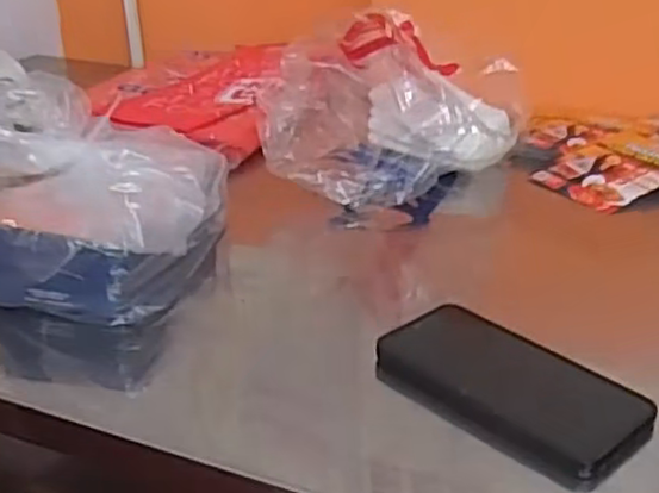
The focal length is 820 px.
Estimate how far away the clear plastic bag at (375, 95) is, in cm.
79.0
